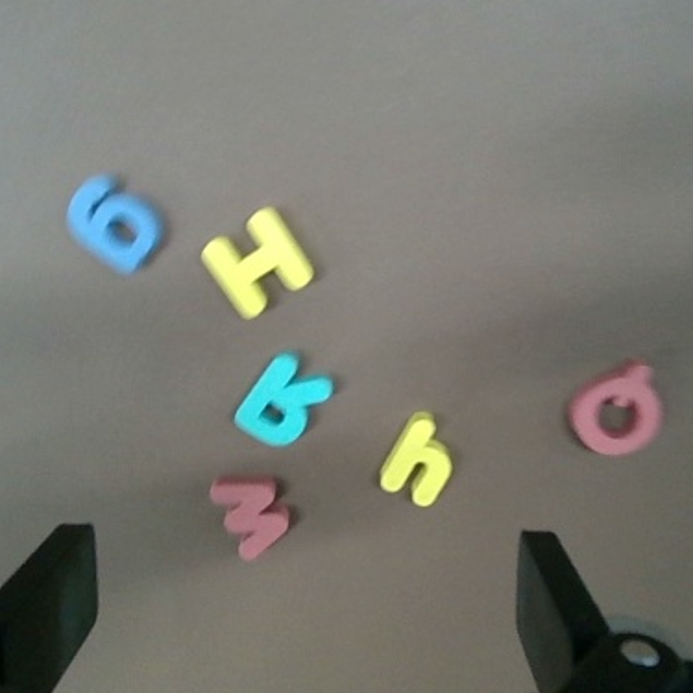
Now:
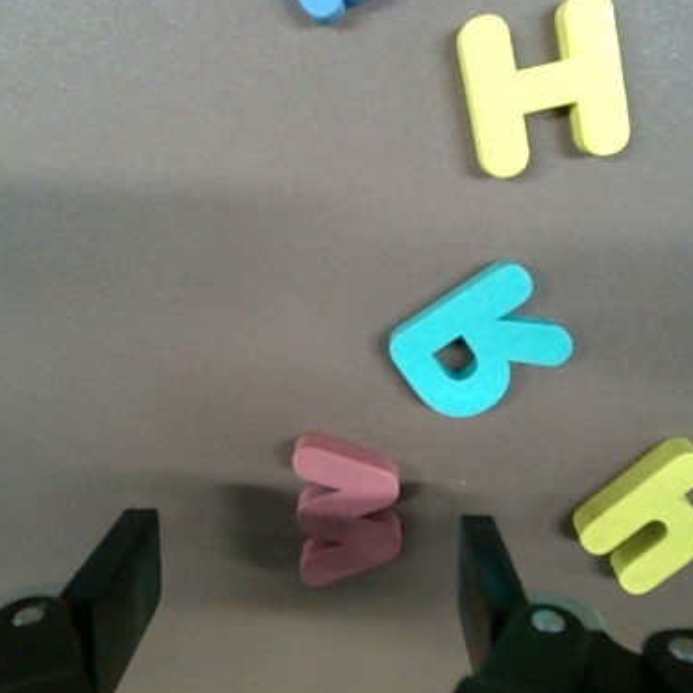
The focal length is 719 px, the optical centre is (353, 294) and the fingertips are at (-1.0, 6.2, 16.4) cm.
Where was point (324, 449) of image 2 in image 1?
[225, 484]
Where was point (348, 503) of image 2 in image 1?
[250, 508]
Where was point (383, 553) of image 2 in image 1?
[280, 529]
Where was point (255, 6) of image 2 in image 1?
[93, 278]
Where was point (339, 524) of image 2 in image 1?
[250, 521]
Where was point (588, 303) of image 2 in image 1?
[333, 359]
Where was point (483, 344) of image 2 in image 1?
[283, 402]
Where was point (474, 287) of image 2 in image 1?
[265, 374]
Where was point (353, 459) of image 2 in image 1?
[242, 484]
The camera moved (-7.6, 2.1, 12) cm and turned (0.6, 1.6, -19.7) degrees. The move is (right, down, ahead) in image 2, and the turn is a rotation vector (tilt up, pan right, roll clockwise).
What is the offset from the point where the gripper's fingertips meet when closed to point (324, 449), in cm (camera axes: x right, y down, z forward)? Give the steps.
Same point in image 1: (225, 484)
Lens distortion: small
With the camera's turn undone = (225, 484) rotated by (-0.6, -1.6, 19.7) degrees = (146, 435)
Disparity in x = 146 − 324 = -178 px
Pixels from centre = 146 − 353 = -207 px
Depth = (focal length × move right − pixels from centre × move ahead) / disparity = (719 × (-7.6) − (-207) × 12) / (-178) = (-5464.4 − (-2484)) / (-178) = -2980.4 / (-178) = 16.7 cm
Right of the camera = (x − centre x) × depth / focal length = (324 − 353) × 16.7 / 719 = -0.7 cm
Down from the camera = (y − centre y) × depth / focal length = (449 − 294) × 16.7 / 719 = 3.6 cm
Offset = (right, down, depth) − fingertips = (-0.7, 3.6, 16.7) − (-1.0, 6.2, 16.4) = (0.3, -2.6, 0.3) cm
Between the fingers? no
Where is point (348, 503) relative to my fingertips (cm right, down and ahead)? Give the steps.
Same point in image 1: (250, 508)
Lens distortion: small
With the camera's turn undone = (250, 508) rotated by (-0.6, -1.6, 19.7) degrees = (161, 466)
Disparity in x = 161 − 348 = -187 px
Pixels from centre = 161 − 353 = -192 px
Depth = (focal length × move right − pixels from centre × move ahead) / disparity = (719 × (-7.6) − (-192) × 12) / (-187) = (-5464.4 − (-2304)) / (-187) = -3160.4 / (-187) = 16.9 cm
Right of the camera = (x − centre x) × depth / focal length = (348 − 353) × 16.9 / 719 = -0.1 cm
Down from the camera = (y − centre y) × depth / focal length = (503 − 294) × 16.9 / 719 = 4.9 cm
Offset = (right, down, depth) − fingertips = (-0.1, 4.9, 16.9) − (-1.0, 6.2, 16.4) = (0.9, -1.3, 0.5) cm
Between the fingers? maybe
